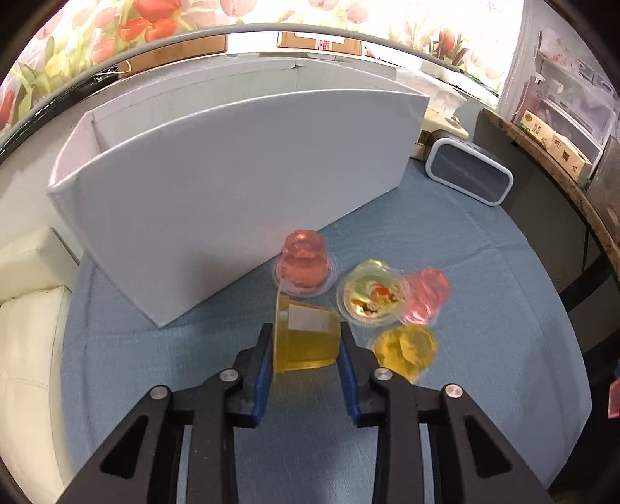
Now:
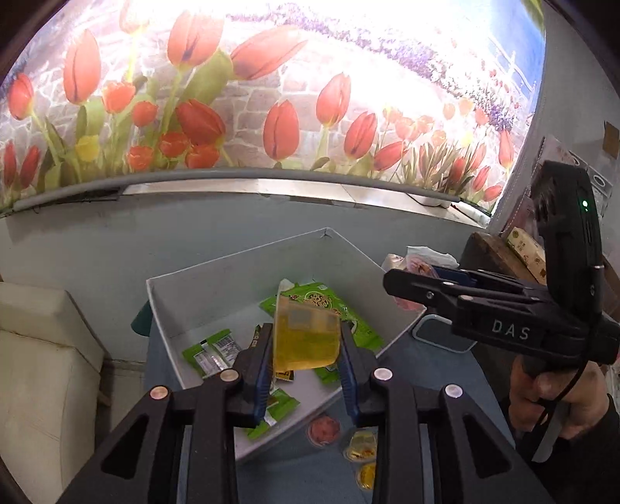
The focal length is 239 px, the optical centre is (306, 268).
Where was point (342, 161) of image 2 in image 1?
[310, 13]
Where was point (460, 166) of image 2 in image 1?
[451, 35]
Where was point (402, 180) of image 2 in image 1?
[385, 36]
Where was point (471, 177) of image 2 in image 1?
[467, 49]
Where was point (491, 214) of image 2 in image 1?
[498, 94]
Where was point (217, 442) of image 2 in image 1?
on the gripper
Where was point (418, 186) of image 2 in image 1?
[406, 45]
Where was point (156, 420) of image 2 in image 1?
on the gripper
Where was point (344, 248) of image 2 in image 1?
[319, 71]
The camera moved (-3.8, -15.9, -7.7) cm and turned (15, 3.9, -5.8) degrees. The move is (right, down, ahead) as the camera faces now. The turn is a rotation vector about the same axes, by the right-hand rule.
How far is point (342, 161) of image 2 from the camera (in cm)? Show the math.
In image 1: (310, 13)
Lens distortion: too large to triangulate
Depth ≈ 40.5 cm
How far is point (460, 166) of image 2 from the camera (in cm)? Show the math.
In image 1: (451, 35)
Lens distortion: too large to triangulate
Depth ≈ 49.1 cm
